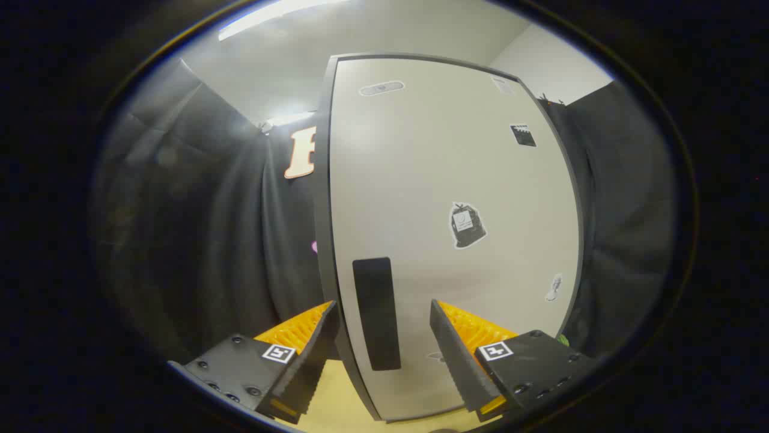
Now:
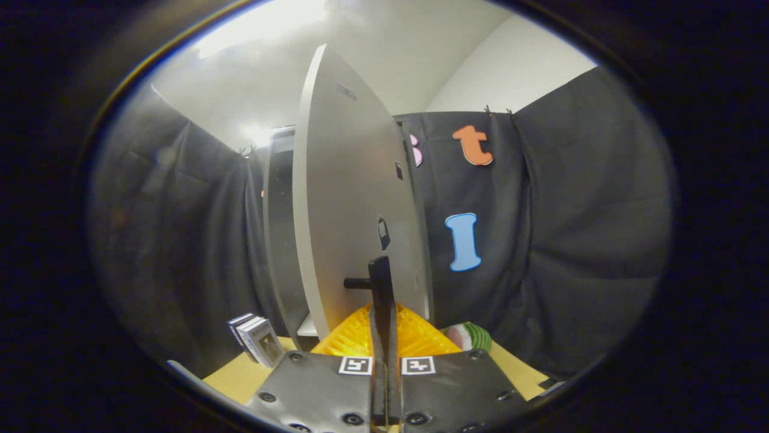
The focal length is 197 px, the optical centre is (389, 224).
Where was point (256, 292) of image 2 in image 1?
[276, 297]
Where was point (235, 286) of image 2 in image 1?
[249, 290]
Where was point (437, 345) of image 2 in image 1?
on the gripper
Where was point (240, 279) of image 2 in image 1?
[255, 281]
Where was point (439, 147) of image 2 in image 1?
hidden
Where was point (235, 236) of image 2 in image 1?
[250, 225]
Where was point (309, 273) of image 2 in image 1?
moved
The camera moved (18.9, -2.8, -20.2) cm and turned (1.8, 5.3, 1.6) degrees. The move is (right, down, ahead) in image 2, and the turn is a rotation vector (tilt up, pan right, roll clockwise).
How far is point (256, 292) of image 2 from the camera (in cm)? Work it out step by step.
In image 1: (276, 297)
Lens distortion: too large to triangulate
Depth by eye ≈ 84.9 cm
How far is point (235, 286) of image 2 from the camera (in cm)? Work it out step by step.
In image 1: (249, 290)
Lens distortion: too large to triangulate
Depth by eye ≈ 74.8 cm
